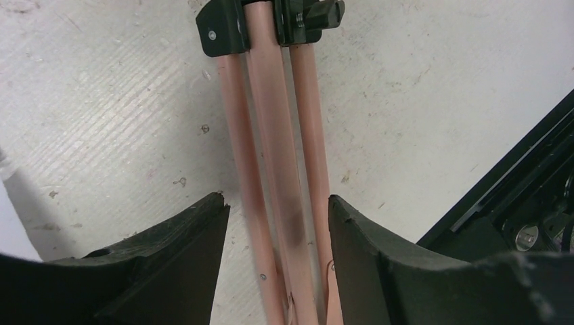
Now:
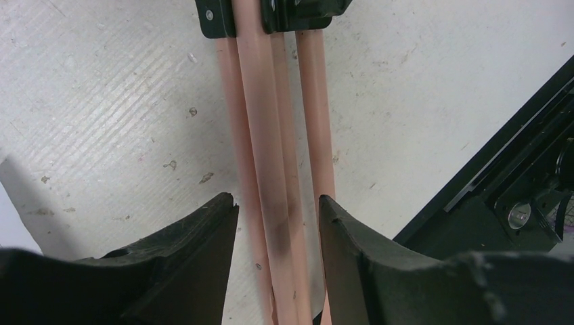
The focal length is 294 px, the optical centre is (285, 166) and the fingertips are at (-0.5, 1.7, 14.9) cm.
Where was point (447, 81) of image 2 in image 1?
[459, 103]
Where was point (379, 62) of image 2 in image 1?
[392, 83]
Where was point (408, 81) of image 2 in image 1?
[420, 102]
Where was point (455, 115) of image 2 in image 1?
[465, 136]
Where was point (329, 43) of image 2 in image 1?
[344, 63]
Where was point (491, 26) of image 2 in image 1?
[503, 49]
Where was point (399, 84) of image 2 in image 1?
[411, 105]
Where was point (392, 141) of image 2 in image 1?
[402, 162]
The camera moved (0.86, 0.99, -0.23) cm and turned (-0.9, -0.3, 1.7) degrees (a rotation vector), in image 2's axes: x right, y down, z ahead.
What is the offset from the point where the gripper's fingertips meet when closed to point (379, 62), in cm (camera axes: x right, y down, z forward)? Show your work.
Same point in image 1: (392, 83)
Lens distortion: small
Without the rotation = (392, 83) rotated by (0.9, 0.3, -1.7) degrees = (392, 75)
Parallax in x = 392 − 379 = 13 px
Pixels from centre = 392 − 285 = 107 px
Depth = (focal length × move right − pixels from centre × move ahead) ÷ parallax = (294 × 0.86 − 107 × (-0.23)) ÷ 13 = (252.84 − (-24.61)) ÷ 13 = 277.45 ÷ 13 = 21.3 cm
Right of the camera = (x − centre x) × depth ÷ focal length = (379 − 285) × 21.3 ÷ 294 = 6.8 cm
Down from the camera = (y − centre y) × depth ÷ focal length = (62 − 166) × 21.3 ÷ 294 = -7.5 cm
Offset = (right, down, depth) − fingertips = (6.8, -7.5, 21.3) − (-0.5, 1.7, 14.9) = (7.3, -9.2, 6.4) cm
Between the fingers? no
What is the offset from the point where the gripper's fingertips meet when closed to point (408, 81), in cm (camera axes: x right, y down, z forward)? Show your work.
Same point in image 1: (420, 102)
Lens distortion: small
Without the rotation = (420, 102) rotated by (0.9, 0.3, -1.7) degrees = (420, 93)
Parallax in x = 420 − 408 = 12 px
Pixels from centre = 420 − 285 = 135 px
Depth = (focal length × move right − pixels from centre × move ahead) ÷ parallax = (294 × 0.86 − 135 × (-0.23)) ÷ 12 = (252.84 − (-31.05)) ÷ 12 = 283.89 ÷ 12 = 23.7 cm
Right of the camera = (x − centre x) × depth ÷ focal length = (408 − 285) × 23.7 ÷ 294 = 9.9 cm
Down from the camera = (y − centre y) × depth ÷ focal length = (81 − 166) × 23.7 ÷ 294 = -6.9 cm
Offset = (right, down, depth) − fingertips = (9.9, -6.9, 23.7) − (-0.5, 1.7, 14.9) = (10.4, -8.6, 8.8) cm
Between the fingers? no
